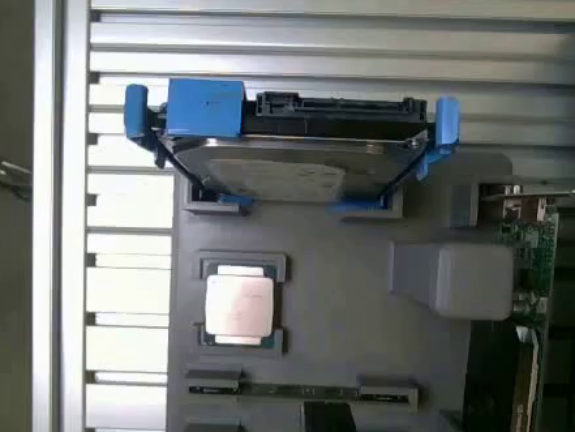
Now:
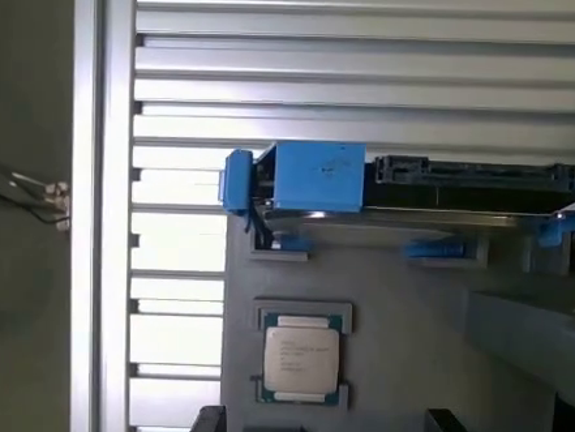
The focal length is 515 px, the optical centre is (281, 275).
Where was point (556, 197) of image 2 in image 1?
[409, 127]
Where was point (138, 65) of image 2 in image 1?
[94, 39]
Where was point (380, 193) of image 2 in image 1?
[258, 124]
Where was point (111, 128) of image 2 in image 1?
[69, 96]
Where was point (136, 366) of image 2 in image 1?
[93, 315]
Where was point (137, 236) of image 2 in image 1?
[94, 196]
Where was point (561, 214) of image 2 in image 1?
[414, 142]
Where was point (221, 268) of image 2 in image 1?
[169, 224]
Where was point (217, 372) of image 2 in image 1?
[166, 320]
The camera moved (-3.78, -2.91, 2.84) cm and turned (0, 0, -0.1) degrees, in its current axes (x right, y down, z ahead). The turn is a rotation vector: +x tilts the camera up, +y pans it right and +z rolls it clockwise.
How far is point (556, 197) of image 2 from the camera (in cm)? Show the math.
In image 1: (409, 127)
Lens distortion: small
Corrected for the turn = (409, 127) rotated by (0, 0, 0.1) degrees = (409, 127)
Disparity in x = 409 - 556 = -147 px
Pixels from centre = 409 - 281 = 128 px
Depth = (focal length · move right - pixels from centre · move ahead) / disparity = (515 · (-3.78) - 128 · 2.84) / (-147) = (-1946.7 - 363.52) / (-147) = -2310.22 / (-147) = 15.7 cm
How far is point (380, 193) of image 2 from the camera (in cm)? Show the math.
In image 1: (258, 124)
Lens distortion: small
Corrected for the turn = (258, 124) rotated by (0, 0, 0.1) degrees = (258, 124)
Disparity in x = 258 - 380 = -122 px
Pixels from centre = 258 - 281 = -23 px
Depth = (focal length · move right - pixels from centre · move ahead) / disparity = (515 · (-3.78) - (-23) · 2.84) / (-122) = (-1946.7 - (-65.32)) / (-122) = -1881.38 / (-122) = 15.4 cm
